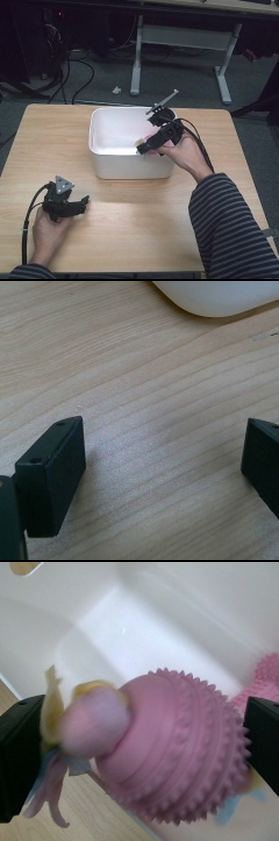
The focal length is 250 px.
Prompt: Estimate the camera's range to point x=159, y=826.
Response: 0.236m

Prompt: Which is at less depth: point x=165, y=796 or point x=277, y=683?
Response: point x=165, y=796

Prompt: Please tell me the depth of point x=43, y=705 as seen from the camera.
Response: 0.090m

